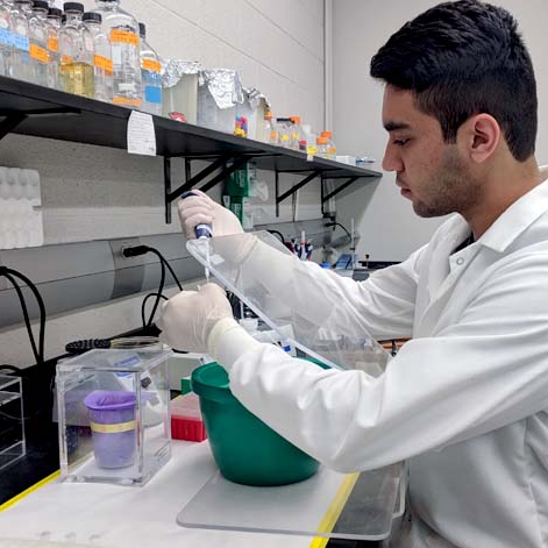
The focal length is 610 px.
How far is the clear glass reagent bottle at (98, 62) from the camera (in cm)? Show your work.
Endpoints: (94, 11), (105, 101)
True size ≈ 17.5 cm
Size in the image = √((105 - 94)² + (101 - 11)²) = 91 px
Depth = focal length · true size / size in the image = 610 · 17.5 / 91 = 117.3 cm
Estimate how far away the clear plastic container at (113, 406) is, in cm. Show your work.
Endpoints: (113, 347), (113, 483)
True size ≈ 22.6 cm
Size in the image = 483 - 347 = 136 px
Depth = focal length · true size / size in the image = 610 · 22.6 / 136 = 101.4 cm
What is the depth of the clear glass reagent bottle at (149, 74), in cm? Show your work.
Endpoints: (145, 24), (149, 112)
True size ≈ 19.2 cm
Size in the image = √((149 - 145)² + (112 - 24)²) = 88 px
Depth = focal length · true size / size in the image = 610 · 19.2 / 88 = 133.1 cm
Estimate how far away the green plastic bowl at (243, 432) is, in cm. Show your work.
Endpoints: (195, 368), (306, 480)
True size ≈ 24.9 cm
Size in the image = √((306 - 195)² + (480 - 368)²) = 158 px
Depth = focal length · true size / size in the image = 610 · 24.9 / 158 = 96.1 cm
